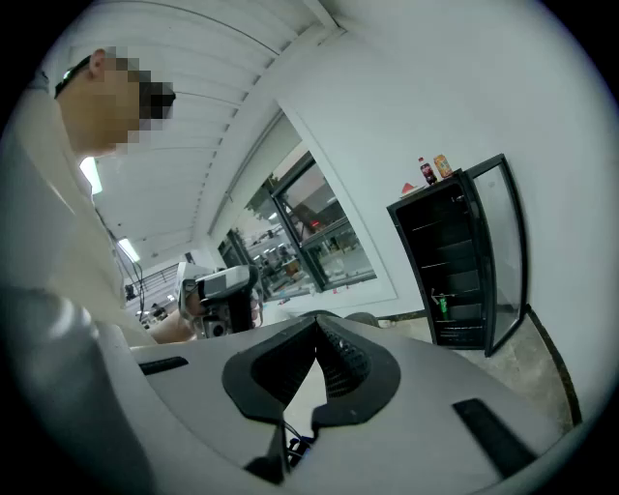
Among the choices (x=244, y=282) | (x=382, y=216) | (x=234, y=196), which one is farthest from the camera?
(x=234, y=196)

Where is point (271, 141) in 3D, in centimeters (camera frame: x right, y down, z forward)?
(-55.7, -128.9, 151.1)

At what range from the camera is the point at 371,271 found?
154.7cm

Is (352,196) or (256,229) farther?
(256,229)

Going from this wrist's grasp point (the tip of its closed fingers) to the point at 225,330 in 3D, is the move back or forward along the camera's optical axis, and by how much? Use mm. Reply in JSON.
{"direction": "forward", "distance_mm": 79}

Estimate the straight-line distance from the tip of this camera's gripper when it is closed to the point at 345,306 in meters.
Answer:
1.496

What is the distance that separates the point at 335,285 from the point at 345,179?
49.44 inches

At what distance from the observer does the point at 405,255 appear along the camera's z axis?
1010mm

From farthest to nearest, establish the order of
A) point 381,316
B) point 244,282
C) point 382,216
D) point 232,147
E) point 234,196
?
1. point 234,196
2. point 232,147
3. point 381,316
4. point 382,216
5. point 244,282

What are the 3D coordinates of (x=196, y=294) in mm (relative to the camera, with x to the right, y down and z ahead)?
(-184, 72, 181)

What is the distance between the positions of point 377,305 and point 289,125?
6.870ft

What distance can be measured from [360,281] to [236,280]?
158.4cm

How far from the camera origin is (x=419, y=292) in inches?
40.49

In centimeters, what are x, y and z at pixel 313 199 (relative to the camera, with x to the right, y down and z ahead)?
(-3.7, -55.1, 163.7)

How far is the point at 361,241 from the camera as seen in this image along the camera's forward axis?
3.820ft

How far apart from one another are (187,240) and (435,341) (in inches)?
187.42

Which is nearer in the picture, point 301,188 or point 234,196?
point 301,188

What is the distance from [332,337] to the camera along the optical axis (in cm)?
8.7

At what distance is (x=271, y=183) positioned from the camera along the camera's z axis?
1.789m

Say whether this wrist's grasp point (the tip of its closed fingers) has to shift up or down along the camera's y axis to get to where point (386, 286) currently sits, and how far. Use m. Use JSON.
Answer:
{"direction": "down", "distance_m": 0.286}

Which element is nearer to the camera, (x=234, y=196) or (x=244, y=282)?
(x=244, y=282)

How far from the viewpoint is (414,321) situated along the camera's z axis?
3.553ft

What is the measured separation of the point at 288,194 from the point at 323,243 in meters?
0.754

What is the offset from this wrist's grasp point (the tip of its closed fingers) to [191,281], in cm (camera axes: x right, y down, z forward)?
(-19.3, 0.2, 8.0)

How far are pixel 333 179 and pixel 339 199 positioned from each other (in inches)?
6.86

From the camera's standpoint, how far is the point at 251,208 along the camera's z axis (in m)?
2.134

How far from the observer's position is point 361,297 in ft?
4.397
